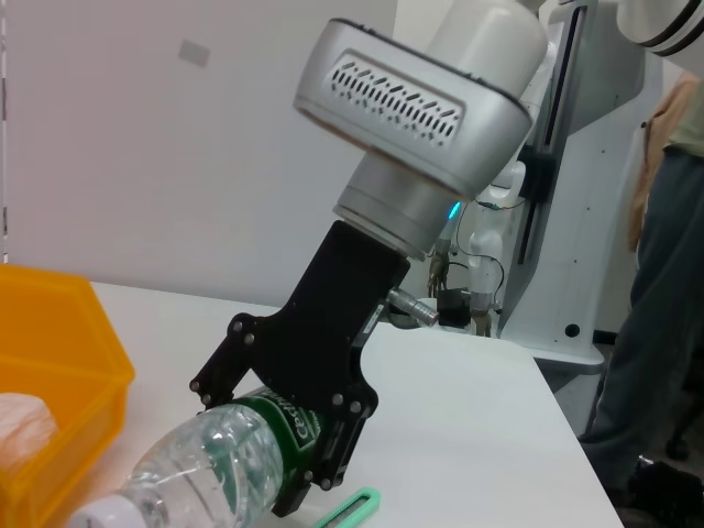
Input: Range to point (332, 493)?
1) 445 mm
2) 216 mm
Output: 1
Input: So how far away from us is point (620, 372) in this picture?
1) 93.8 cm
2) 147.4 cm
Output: 2
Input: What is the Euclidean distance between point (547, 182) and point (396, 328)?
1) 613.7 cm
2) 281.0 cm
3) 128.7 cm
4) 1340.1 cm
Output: 3
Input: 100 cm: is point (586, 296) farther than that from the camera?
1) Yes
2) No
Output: 1
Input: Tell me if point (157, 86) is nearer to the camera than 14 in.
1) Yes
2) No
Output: 2
